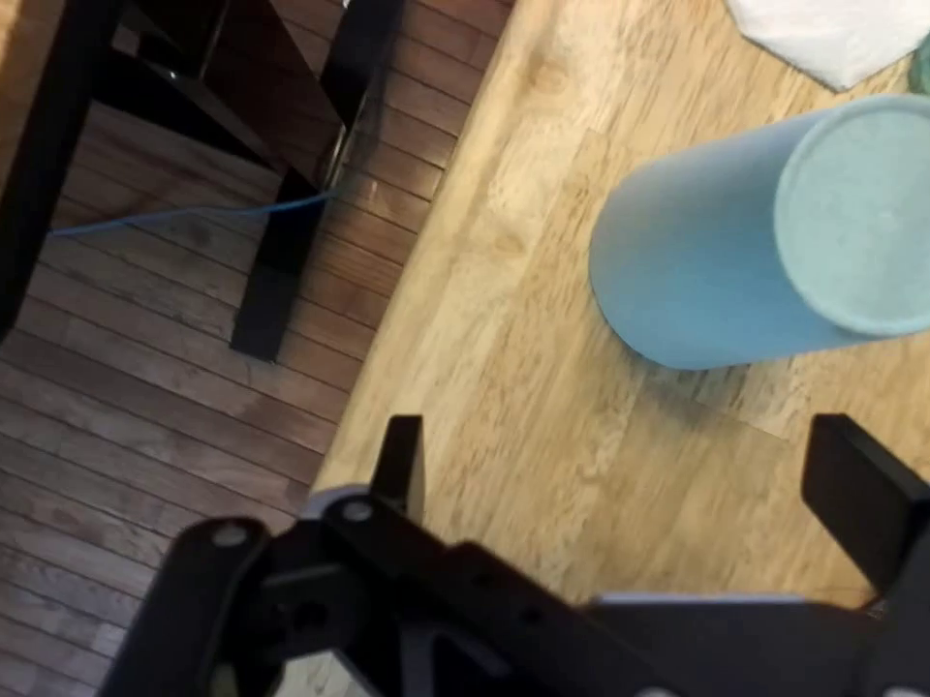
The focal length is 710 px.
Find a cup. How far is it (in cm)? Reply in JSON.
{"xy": [800, 238], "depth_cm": 15.5}
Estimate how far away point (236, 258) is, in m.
1.197
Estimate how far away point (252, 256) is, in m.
1.197
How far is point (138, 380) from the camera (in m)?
1.204
